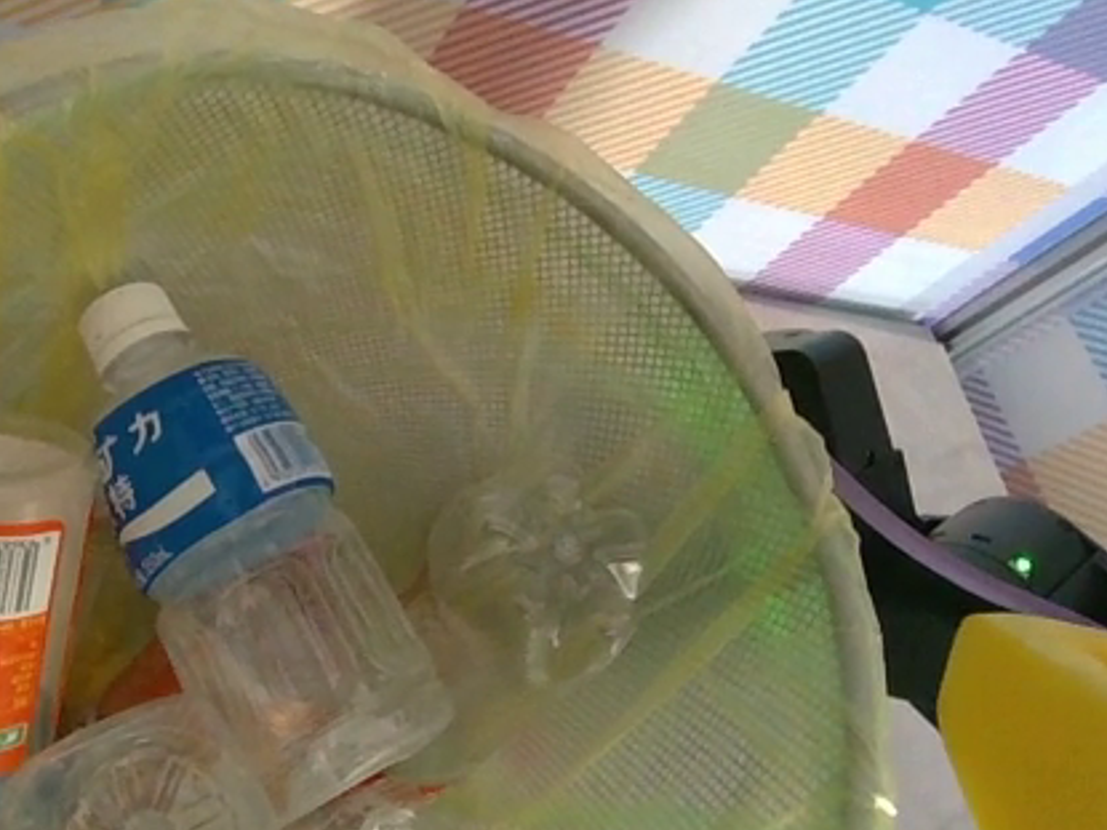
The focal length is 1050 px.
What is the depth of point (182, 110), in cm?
28.3
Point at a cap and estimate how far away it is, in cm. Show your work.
Pixel: (132, 313)
Edges: (83, 341), (169, 299)
Span in the image = √((169 − 83)² + (341 − 299)²) = 96 px
True span ≈ 3.0 cm
Distance from the camera = focal length × true span / span in the image = 1050 × 3.0 / 96 = 32.8 cm
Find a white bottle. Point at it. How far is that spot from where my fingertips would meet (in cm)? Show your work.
Where the fingertips would meet: pixel (417, 674), depth ≈ 9.3 cm
White bottle: pixel (284, 628), depth ≈ 28.0 cm
Ahead = object depth − fingertip depth = 28.0 − 9.3 = 18.7 cm
Right of the fingertips ≈ -3.4 cm
Down from the fingertips ≈ 5.8 cm
Distance = √(ahead² + right² + down²) = √(18.7² + (-3.4)² + 5.8²) = 19.9 cm
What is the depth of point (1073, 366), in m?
0.854
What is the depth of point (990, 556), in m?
0.341
